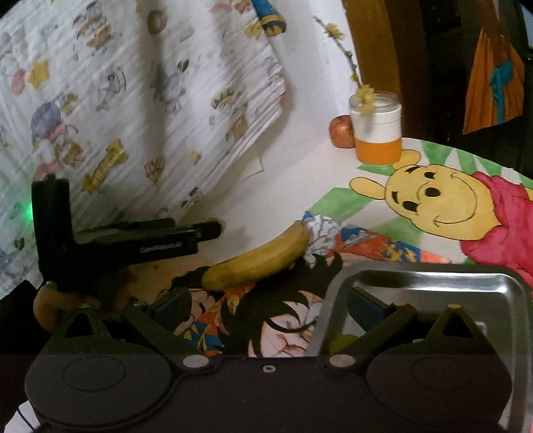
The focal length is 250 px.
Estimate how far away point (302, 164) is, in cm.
42.7
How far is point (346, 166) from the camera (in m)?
0.388
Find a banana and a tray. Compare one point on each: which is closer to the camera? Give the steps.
Banana: pixel (269, 259), depth ≈ 25.2 cm
Tray: pixel (404, 281), depth ≈ 20.4 cm
Depths: 20.4 < 25.2
Closer to the camera: tray
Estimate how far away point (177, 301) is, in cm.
11.1
